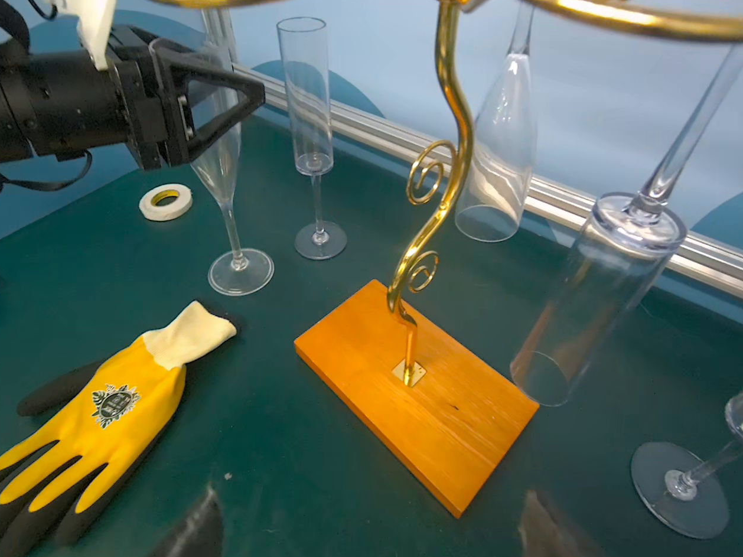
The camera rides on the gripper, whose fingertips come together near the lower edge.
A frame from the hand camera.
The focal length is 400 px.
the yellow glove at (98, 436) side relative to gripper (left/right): left
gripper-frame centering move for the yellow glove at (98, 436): 0.23 m to the left; 0.17 m down
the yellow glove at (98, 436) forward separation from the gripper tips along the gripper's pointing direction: 0.19 m
